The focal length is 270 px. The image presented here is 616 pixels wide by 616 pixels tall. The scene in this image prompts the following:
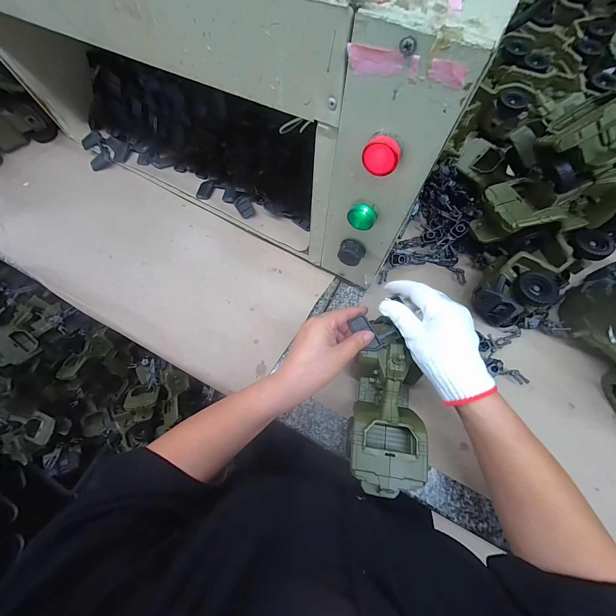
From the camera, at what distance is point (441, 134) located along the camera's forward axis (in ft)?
0.61

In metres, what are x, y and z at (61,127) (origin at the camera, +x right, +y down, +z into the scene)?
(-0.472, -0.347, 0.525)

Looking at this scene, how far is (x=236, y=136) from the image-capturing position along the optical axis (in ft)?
1.62

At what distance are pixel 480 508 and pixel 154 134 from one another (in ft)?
2.51

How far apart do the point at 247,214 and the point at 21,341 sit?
2.214 ft

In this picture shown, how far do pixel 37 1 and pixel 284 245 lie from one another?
0.36 m

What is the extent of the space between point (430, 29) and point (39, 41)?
63.0cm

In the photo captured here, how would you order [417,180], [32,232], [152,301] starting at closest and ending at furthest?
[417,180]
[152,301]
[32,232]

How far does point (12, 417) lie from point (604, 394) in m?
1.21

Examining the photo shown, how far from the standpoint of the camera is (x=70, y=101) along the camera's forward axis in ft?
1.66

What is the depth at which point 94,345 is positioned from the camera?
2.476 feet

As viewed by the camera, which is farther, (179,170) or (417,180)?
(179,170)

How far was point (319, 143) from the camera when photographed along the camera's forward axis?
0.799 ft

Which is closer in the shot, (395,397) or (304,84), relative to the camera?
(304,84)

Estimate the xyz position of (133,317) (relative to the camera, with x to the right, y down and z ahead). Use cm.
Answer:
(-26.4, 1.4, 41.6)

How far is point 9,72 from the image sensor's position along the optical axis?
0.44m

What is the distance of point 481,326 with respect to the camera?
39.3 centimetres

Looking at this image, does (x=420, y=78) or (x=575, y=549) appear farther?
(x=575, y=549)

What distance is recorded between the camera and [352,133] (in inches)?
8.51

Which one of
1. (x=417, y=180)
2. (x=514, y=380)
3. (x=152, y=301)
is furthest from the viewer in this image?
(x=152, y=301)

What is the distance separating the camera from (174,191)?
1.585 ft

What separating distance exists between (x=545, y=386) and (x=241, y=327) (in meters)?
0.42

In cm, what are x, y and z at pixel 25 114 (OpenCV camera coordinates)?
(-53.4, -36.6, 51.8)
